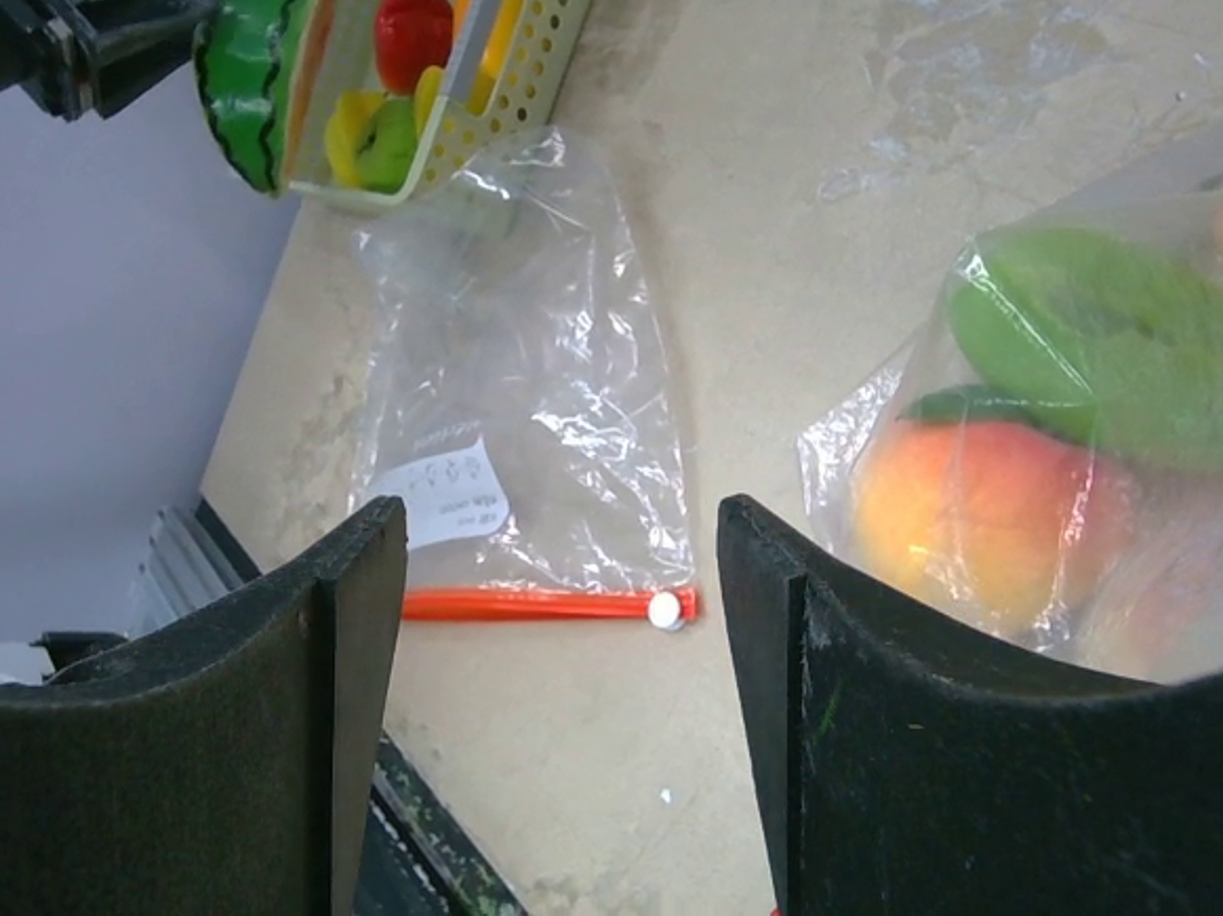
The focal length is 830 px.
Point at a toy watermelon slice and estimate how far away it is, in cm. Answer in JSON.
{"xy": [262, 47], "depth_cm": 44.8}
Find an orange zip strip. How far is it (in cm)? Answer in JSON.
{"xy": [453, 601], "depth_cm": 45.8}
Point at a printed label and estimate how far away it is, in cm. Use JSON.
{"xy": [453, 493], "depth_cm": 49.1}
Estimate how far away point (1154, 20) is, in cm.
28.5
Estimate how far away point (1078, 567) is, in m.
0.22
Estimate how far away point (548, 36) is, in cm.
49.4
